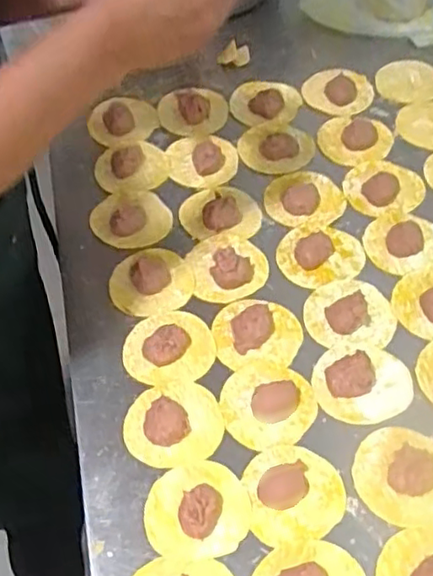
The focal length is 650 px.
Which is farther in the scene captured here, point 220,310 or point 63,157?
point 63,157

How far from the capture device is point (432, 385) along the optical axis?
0.559 m

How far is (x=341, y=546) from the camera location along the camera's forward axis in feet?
1.536

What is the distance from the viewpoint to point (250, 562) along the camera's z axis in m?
0.462

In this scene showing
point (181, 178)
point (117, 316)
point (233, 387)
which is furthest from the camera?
point (181, 178)

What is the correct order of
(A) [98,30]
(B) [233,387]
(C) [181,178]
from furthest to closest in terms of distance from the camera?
(C) [181,178]
(B) [233,387]
(A) [98,30]

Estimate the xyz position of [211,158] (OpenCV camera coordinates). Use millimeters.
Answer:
(-6, -134, 735)

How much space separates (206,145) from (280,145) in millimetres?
82

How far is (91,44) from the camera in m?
0.452

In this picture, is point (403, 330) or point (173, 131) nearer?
point (403, 330)

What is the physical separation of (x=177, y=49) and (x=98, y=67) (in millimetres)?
73

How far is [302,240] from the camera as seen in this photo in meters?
0.670

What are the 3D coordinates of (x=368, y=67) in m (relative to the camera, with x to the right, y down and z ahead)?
(0.182, -0.259, 0.849)

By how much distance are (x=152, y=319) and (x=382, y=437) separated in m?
0.233

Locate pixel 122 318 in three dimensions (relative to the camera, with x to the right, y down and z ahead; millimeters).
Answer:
(-90, 31, 624)

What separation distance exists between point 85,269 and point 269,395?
0.759ft

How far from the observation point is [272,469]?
510mm

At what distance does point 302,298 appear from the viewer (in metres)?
0.626

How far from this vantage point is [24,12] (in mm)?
627

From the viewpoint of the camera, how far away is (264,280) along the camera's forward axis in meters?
0.640

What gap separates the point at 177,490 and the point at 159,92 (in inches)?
20.34

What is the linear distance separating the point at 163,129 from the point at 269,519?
474mm
